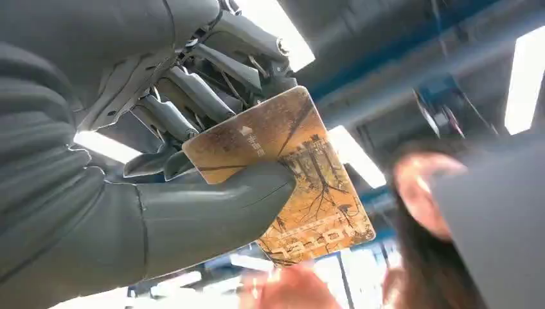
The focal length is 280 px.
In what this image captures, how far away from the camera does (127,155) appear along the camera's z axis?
92.15 inches

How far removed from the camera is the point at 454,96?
1.453 meters

